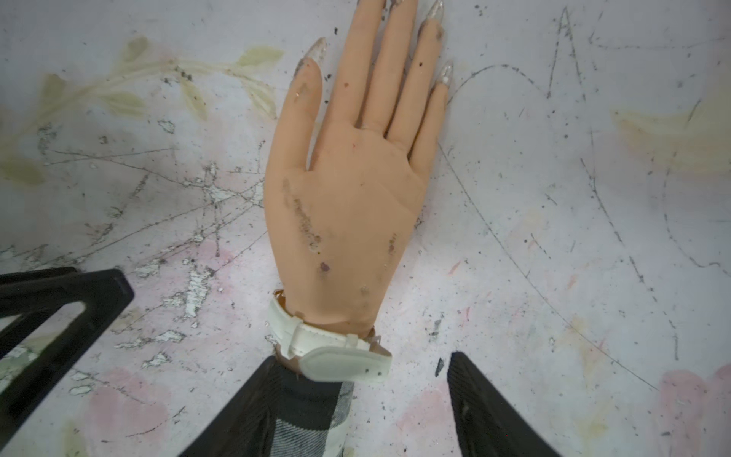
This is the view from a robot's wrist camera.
**What is the distance between the camera and the point at (525, 232)?
Options: 0.17 metres | 0.05 metres | 0.32 metres | 0.09 metres**
0.17 metres

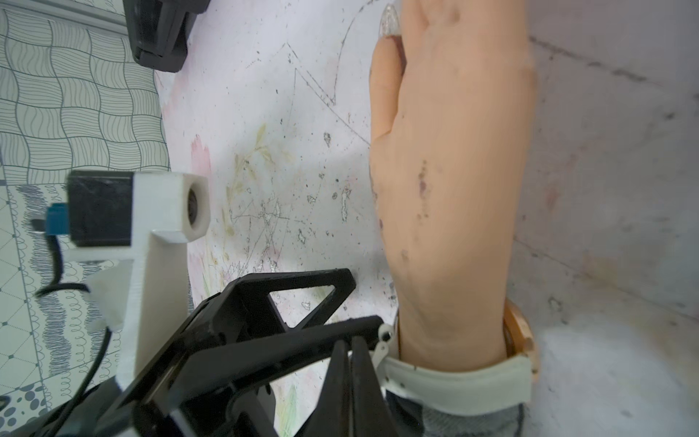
**What is the distance between the camera and the point at (154, 85)?
Options: 0.31 metres | 1.24 metres | 0.62 metres | 2.49 metres**
0.62 metres

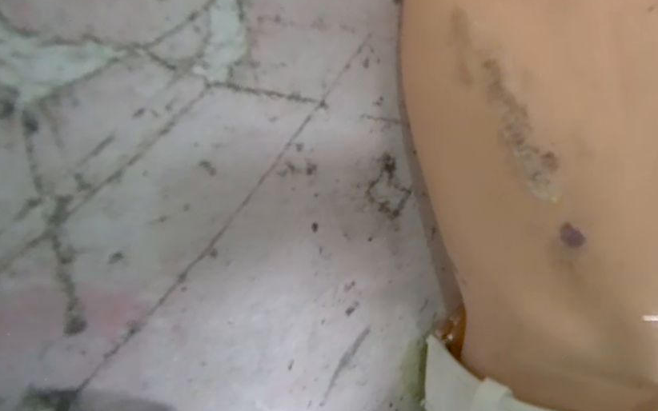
**What is the distance between the camera and the point at (431, 8)?
Options: 0.21 metres | 0.31 metres | 0.09 metres | 0.14 metres**
0.09 metres

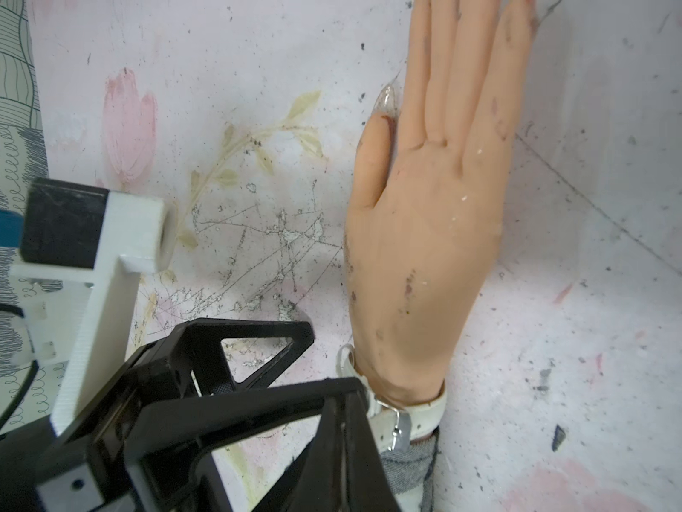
**What is the distance between the camera and the point at (356, 472)?
Options: 0.04 metres | 0.07 metres**
0.07 metres

